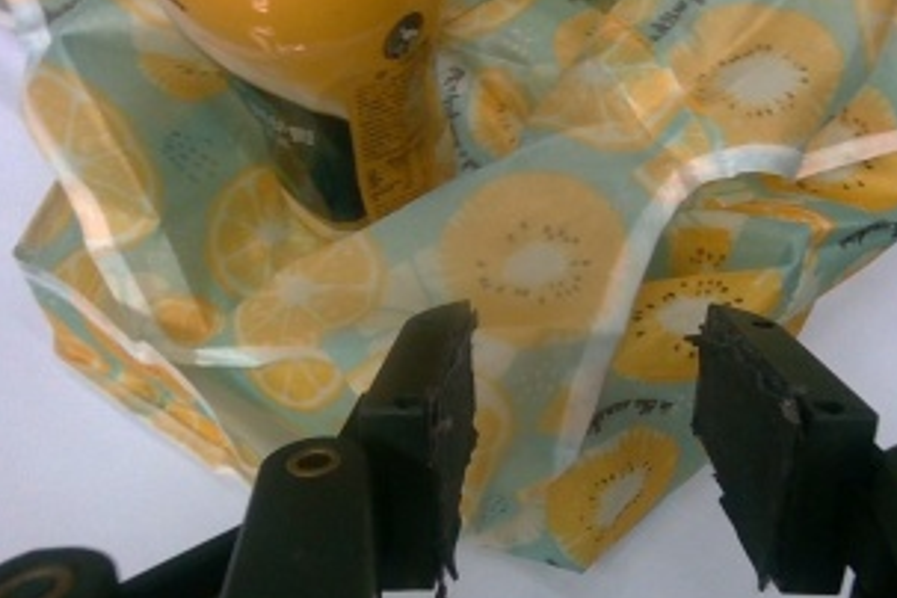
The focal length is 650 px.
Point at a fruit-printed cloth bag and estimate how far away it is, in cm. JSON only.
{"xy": [697, 113], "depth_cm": 16.6}
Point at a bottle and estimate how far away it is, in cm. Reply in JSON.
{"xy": [321, 39], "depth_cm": 11.8}
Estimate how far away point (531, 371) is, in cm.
15.8
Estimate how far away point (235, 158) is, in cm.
20.4
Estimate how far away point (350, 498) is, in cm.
6.3
